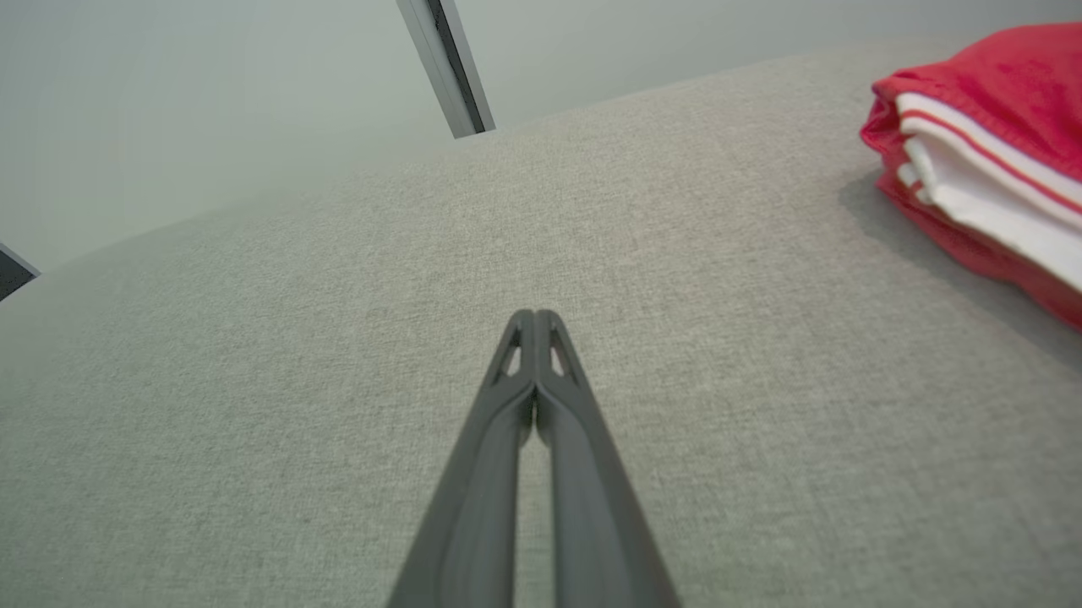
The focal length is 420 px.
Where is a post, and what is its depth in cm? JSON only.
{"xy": [446, 68], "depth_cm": 60.2}
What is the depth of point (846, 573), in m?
0.101
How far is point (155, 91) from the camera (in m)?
0.595
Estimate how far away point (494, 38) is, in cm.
57.6
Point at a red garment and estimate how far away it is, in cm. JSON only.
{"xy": [997, 94], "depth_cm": 13.3}
